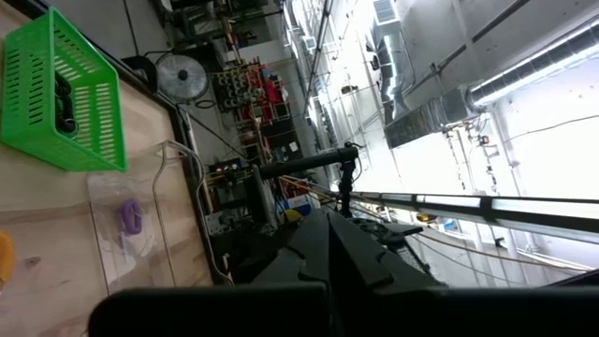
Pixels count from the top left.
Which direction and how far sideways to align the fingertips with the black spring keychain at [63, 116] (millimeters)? 294 to the left
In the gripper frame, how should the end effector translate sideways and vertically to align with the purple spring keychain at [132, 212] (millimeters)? 268 to the left and 158 down
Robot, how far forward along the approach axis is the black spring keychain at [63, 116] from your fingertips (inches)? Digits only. 10
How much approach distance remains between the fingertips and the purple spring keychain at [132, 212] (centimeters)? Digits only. 31
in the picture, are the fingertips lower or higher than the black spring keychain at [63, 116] lower
